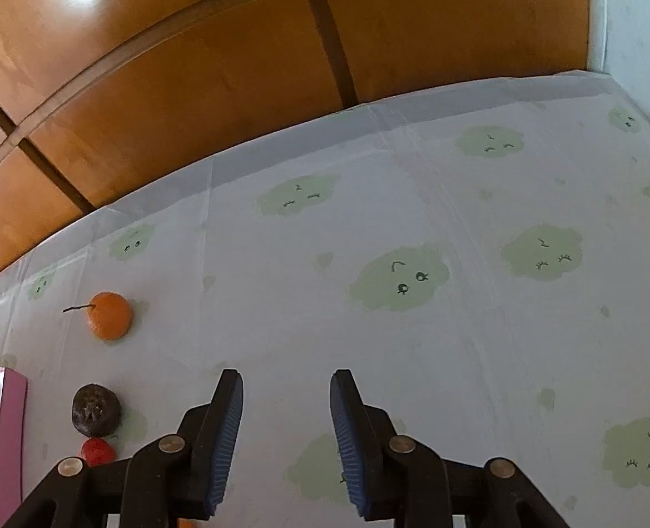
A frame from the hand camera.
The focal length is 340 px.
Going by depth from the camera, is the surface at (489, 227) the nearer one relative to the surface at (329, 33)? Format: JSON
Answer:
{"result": true}
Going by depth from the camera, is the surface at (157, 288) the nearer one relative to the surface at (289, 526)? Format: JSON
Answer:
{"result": false}
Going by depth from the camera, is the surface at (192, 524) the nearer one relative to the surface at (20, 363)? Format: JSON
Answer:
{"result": true}
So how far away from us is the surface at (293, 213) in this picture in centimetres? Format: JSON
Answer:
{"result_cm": 27.4}
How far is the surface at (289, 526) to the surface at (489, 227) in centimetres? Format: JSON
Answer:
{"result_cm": 23.0}
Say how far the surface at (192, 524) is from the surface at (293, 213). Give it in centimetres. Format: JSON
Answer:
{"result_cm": 23.9}
